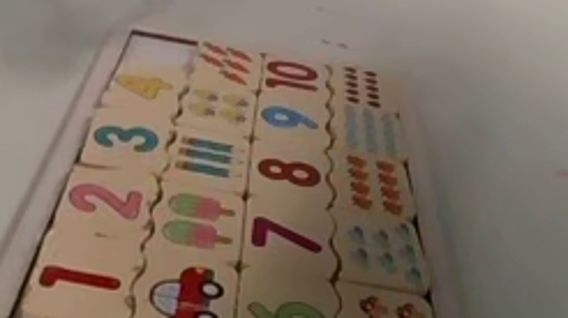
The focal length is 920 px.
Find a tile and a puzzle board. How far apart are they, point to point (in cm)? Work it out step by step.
Tile: at (287, 307), depth ≈ 24.6 cm
Puzzle board: at (220, 236), depth ≈ 26.8 cm
Offset in the image plane ≈ 2.4 cm
Depth offset = 26.8 − 24.6 = 2.2 cm
Straight-line distance = √(offset in the image plane² + depth offset²) = √(2.4² + 2.2²) = 3.3 cm
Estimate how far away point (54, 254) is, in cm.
24.9
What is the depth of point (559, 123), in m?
0.382
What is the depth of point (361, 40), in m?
0.421
